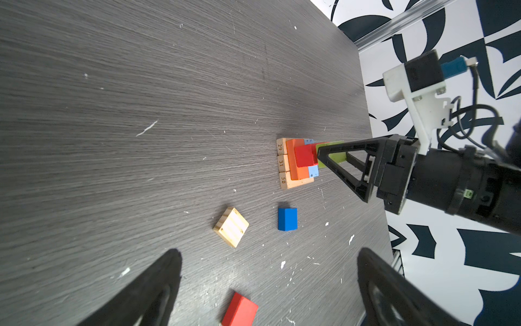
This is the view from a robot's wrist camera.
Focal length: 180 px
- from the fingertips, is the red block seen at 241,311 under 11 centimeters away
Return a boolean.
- False
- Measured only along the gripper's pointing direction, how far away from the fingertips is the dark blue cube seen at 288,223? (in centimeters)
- 13.5 centimeters
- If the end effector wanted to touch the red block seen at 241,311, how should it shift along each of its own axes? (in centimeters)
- 2.6 centimeters left, 14.3 centimeters down, 4.5 centimeters forward
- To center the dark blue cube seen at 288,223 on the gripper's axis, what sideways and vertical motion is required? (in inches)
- 1.4 inches right, 4.5 inches down
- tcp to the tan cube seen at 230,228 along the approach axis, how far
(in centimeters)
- 8.7 centimeters
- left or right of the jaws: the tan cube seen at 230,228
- Left
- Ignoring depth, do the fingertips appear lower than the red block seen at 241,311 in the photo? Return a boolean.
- False
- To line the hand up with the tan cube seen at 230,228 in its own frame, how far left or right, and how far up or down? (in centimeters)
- 3.8 centimeters left, 7.1 centimeters down
